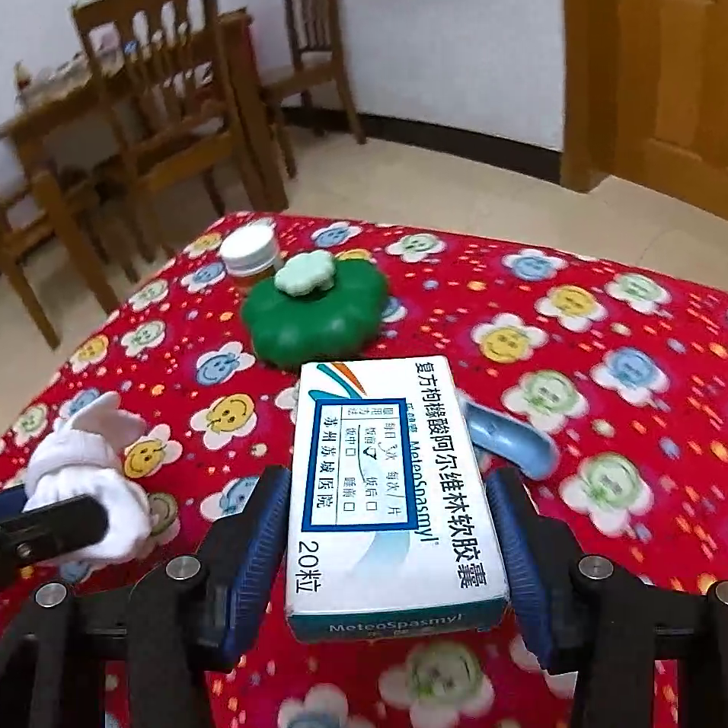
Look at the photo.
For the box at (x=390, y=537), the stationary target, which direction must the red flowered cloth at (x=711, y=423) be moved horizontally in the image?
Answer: left
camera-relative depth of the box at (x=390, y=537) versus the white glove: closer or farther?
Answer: closer
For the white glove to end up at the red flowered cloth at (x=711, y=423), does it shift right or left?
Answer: right
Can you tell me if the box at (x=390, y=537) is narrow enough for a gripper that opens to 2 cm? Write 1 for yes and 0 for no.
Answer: 0
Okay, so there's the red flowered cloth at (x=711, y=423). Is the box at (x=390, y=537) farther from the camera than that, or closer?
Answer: closer
